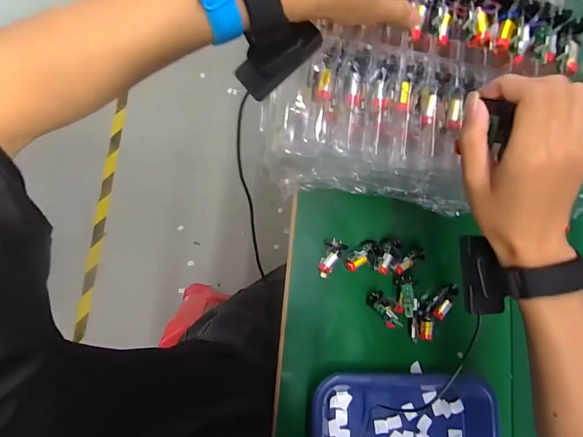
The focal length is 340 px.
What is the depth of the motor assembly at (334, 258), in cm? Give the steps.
Opposite edges: (342, 243), (319, 276)
Physical span ≈ 5.6 cm
Span in the image = √((342 − 319)² + (276 − 243)²) = 40 px
Depth = focal length × physical span ÷ span in the image = 340 × 5.6 ÷ 40 = 47.6 cm
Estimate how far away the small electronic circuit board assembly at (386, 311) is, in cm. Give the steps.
Opposite edges: (370, 291), (402, 326)
Physical span ≈ 6.4 cm
Span in the image = √((402 − 370)² + (326 − 291)²) = 47 px
Depth = focal length × physical span ÷ span in the image = 340 × 6.4 ÷ 47 = 46.3 cm
